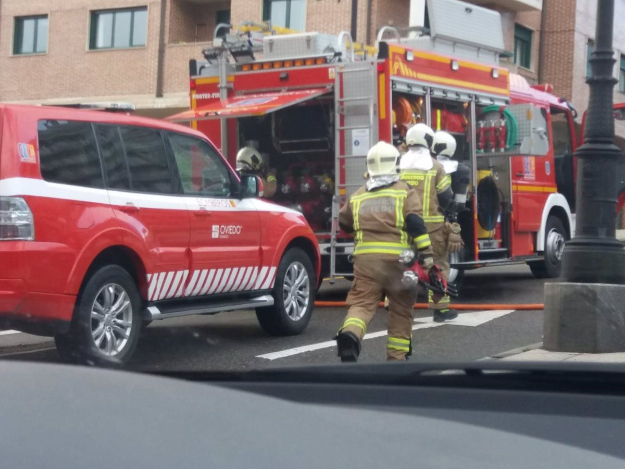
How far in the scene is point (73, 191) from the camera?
638cm

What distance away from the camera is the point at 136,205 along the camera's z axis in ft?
22.7

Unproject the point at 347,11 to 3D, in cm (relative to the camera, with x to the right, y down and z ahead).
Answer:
(88, -557, 2386)

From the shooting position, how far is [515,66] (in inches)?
1088

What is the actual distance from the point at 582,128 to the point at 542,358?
23.4ft

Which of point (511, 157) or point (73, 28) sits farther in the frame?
point (73, 28)

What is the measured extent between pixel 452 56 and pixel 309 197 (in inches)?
97.0

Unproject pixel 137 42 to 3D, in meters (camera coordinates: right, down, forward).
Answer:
(-4.92, -5.39, 26.95)

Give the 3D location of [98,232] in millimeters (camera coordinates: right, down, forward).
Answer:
(-1451, -16, 6492)

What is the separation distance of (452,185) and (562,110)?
4601mm

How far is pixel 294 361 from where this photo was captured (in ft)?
24.8

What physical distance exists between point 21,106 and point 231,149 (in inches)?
214

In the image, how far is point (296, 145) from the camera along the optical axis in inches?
448

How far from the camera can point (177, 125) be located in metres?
7.98

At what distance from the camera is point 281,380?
9.52ft

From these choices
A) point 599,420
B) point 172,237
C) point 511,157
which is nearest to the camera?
point 599,420

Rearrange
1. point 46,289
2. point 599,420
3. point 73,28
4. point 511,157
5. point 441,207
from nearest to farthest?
point 599,420, point 46,289, point 441,207, point 511,157, point 73,28

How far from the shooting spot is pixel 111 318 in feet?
21.9

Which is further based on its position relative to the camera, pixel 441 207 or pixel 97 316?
pixel 441 207

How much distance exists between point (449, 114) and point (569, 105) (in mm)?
3360

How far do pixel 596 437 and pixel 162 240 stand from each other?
5198mm

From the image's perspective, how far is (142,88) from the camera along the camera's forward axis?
26562 mm
